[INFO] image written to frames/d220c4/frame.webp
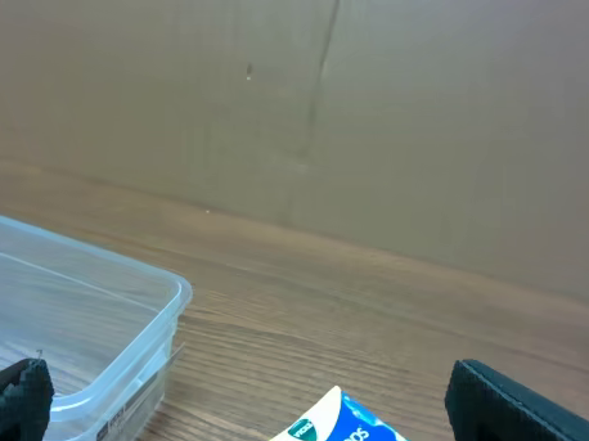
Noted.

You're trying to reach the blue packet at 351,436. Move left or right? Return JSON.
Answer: {"estimate": "right"}
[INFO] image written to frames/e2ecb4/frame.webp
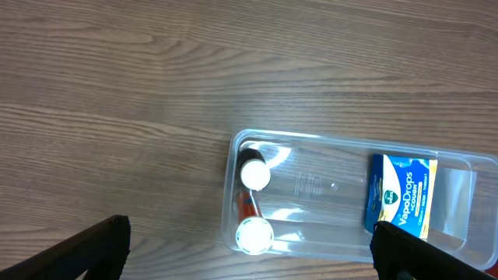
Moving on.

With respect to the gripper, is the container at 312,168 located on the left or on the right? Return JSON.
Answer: {"estimate": "right"}
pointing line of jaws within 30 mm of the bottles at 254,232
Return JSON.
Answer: {"estimate": false}
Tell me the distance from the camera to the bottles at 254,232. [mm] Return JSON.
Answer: {"estimate_mm": 178}
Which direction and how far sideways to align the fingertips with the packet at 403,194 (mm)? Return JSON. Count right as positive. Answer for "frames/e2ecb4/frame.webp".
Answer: {"right_mm": 203}
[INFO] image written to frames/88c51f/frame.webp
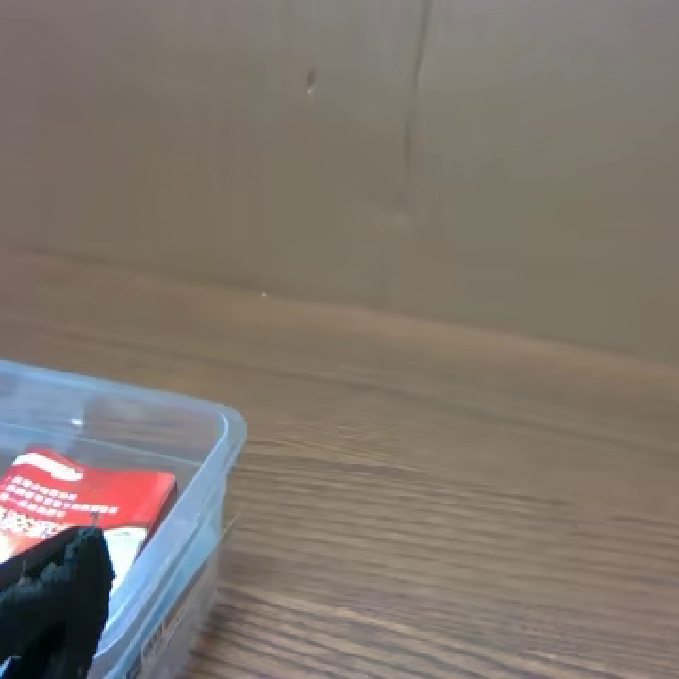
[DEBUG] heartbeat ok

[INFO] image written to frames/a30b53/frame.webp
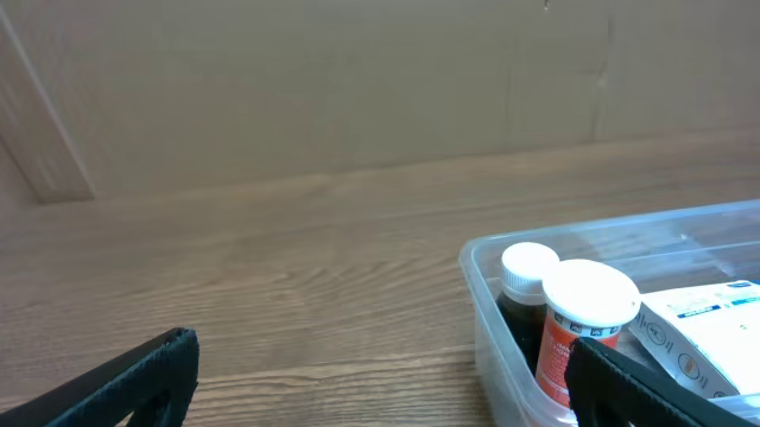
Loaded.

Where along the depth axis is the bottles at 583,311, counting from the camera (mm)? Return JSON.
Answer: {"estimate_mm": 140}
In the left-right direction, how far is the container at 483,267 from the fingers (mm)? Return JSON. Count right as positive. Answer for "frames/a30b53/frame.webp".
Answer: {"right_mm": 63}
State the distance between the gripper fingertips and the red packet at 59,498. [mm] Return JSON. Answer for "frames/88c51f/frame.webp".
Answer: {"estimate_mm": 216}
